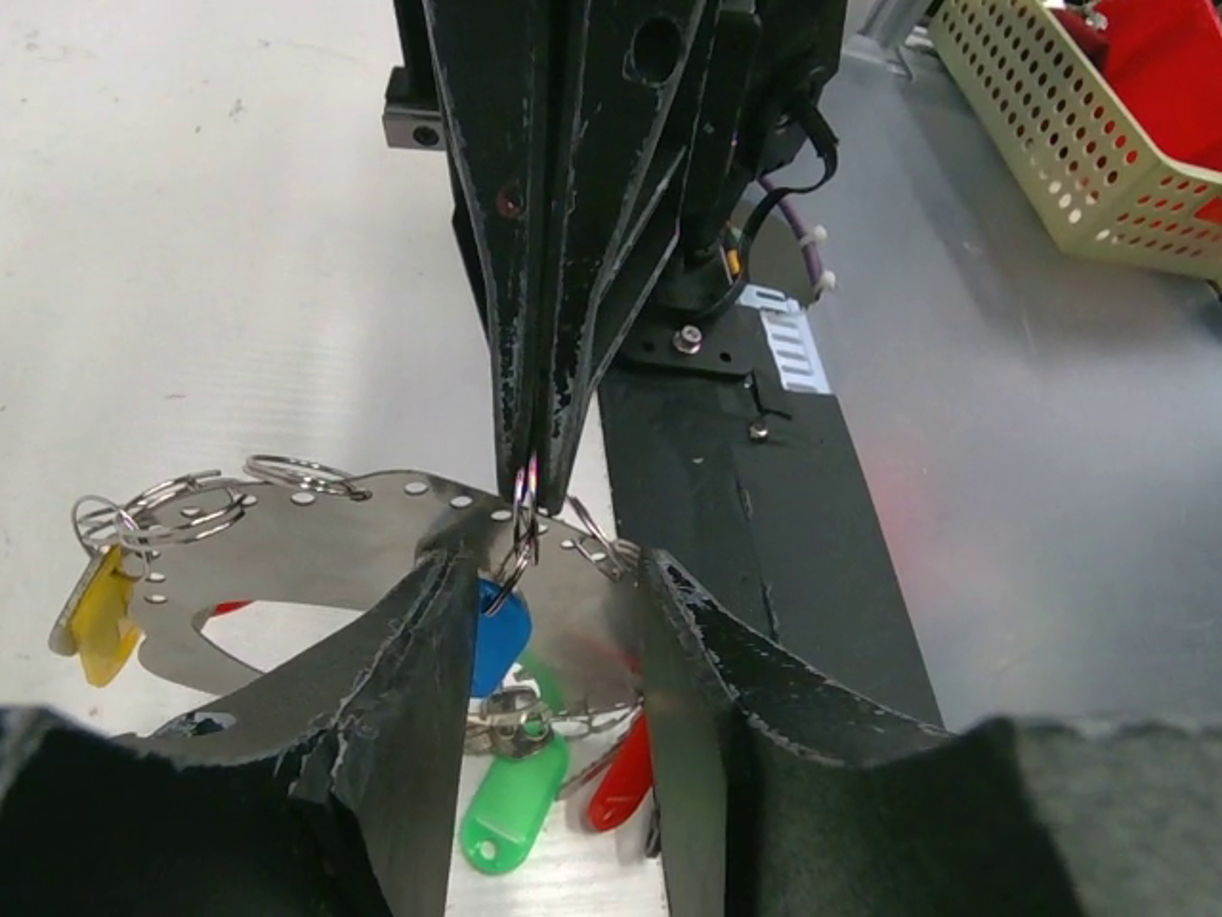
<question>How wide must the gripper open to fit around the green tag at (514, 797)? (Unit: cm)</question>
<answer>2.2 cm</answer>
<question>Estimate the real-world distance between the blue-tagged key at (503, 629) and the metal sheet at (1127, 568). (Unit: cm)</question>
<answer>38.4 cm</answer>
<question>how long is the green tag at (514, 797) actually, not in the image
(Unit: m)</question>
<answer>0.037 m</answer>
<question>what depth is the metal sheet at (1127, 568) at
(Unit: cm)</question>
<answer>41.0 cm</answer>
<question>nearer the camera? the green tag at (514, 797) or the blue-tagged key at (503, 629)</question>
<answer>the blue-tagged key</answer>
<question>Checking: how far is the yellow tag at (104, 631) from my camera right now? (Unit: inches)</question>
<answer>6.1 in</answer>
